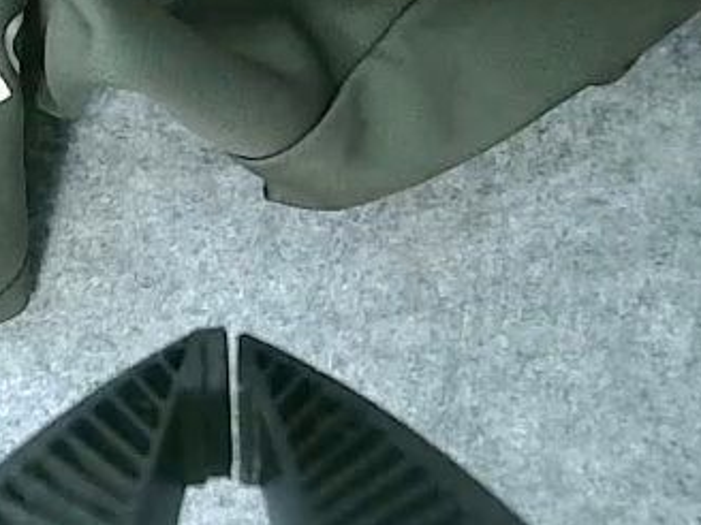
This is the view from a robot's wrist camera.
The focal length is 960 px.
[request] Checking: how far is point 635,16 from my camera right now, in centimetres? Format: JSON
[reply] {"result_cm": 19.4}
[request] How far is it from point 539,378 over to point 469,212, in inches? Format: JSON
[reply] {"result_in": 1.8}
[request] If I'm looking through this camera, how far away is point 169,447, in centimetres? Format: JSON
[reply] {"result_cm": 11.3}
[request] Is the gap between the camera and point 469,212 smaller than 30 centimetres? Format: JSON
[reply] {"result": true}
